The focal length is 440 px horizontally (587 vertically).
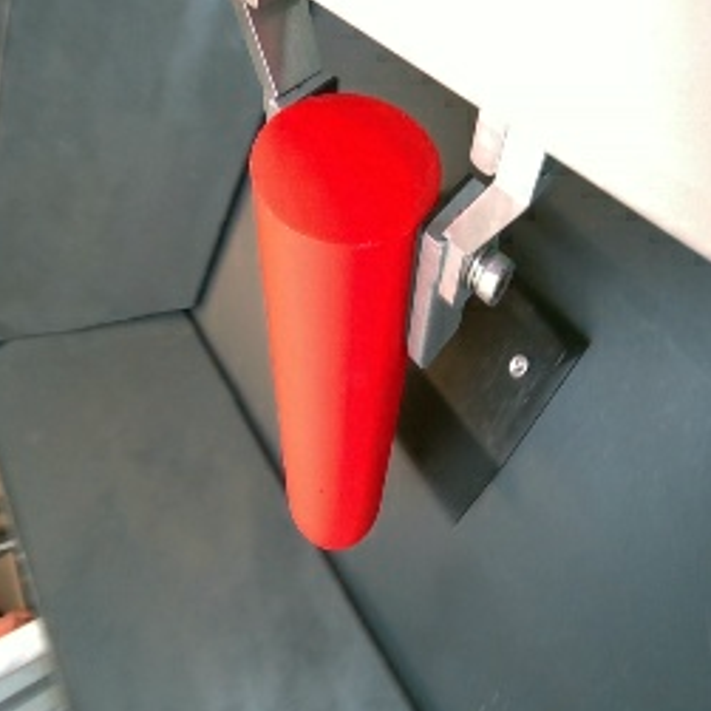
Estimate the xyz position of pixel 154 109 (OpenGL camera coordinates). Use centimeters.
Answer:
(-17.5, 16.1, -37.8)

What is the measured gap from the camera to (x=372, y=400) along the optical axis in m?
0.149

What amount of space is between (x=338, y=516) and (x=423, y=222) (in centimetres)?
12.1

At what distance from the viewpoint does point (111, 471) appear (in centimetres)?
39.7

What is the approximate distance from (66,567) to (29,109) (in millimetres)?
300

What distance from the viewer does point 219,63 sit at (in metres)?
0.365

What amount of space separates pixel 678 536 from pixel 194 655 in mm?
329

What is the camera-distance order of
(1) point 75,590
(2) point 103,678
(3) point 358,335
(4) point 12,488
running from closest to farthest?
(3) point 358,335
(2) point 103,678
(1) point 75,590
(4) point 12,488

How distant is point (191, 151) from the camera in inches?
15.42

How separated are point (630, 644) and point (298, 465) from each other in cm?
20.9

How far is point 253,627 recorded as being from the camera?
343 millimetres

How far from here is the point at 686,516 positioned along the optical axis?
232mm

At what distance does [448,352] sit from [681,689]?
0.184 meters

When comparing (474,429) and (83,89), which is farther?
(83,89)

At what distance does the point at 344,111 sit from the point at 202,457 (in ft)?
1.073

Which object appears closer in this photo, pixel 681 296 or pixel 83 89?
pixel 681 296

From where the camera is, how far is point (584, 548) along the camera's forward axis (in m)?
0.259

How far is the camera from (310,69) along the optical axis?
0.440 feet

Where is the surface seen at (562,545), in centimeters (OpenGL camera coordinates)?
(12.4, -8.6, -26.7)

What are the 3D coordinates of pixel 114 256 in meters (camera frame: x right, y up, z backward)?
(-0.238, 0.074, -0.430)

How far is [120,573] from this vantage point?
0.363 m

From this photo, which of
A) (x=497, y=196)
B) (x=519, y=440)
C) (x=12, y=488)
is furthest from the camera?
(x=12, y=488)

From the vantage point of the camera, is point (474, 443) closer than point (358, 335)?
No
